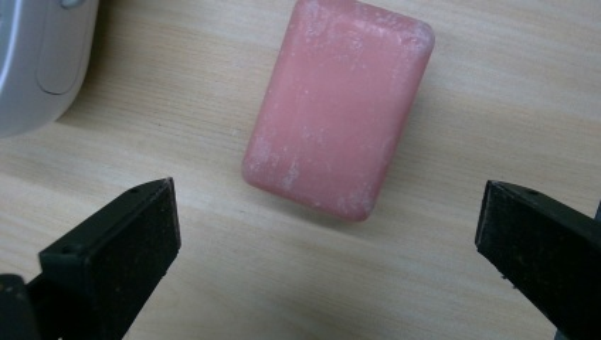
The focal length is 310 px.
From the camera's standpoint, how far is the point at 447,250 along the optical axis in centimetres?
13.8

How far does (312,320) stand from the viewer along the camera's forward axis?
147mm

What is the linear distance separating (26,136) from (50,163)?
0.019 m

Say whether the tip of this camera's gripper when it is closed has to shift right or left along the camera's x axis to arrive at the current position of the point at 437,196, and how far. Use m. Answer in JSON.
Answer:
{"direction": "right", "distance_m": 0.052}

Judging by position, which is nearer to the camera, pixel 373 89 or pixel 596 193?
pixel 373 89

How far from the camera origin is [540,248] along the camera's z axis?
7.0 centimetres

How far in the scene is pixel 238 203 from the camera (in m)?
0.148

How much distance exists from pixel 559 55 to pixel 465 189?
0.067 metres

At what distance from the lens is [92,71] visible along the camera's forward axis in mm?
153

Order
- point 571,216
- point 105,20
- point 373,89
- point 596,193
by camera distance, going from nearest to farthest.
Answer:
point 571,216
point 373,89
point 596,193
point 105,20

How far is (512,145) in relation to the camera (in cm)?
13.2

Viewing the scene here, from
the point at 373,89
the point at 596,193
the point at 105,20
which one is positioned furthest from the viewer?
the point at 105,20

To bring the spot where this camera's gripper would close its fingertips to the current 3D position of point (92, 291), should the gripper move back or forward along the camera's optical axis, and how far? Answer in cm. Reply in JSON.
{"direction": "back", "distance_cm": 5.5}

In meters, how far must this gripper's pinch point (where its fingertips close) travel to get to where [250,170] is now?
0.029

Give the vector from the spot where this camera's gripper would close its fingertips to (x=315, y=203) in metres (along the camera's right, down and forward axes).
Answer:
(-0.003, 0.006, 0.002)

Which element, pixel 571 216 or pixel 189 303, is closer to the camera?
pixel 571 216

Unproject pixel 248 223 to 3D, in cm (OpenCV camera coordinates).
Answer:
(-2.5, 2.6, 14.8)

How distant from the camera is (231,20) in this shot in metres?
0.144

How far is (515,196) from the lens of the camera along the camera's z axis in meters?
0.077

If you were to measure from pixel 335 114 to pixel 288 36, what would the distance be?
0.111ft

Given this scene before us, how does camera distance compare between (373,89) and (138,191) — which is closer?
(138,191)

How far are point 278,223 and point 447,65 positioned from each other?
10.3 centimetres

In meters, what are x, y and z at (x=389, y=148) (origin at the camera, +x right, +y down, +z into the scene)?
(0.032, -0.008, 0.110)

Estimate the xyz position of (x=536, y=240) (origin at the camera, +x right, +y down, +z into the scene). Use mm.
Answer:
(55, 16, 71)

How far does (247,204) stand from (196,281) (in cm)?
4.7

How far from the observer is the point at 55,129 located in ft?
0.516

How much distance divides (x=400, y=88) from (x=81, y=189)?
0.161 metres
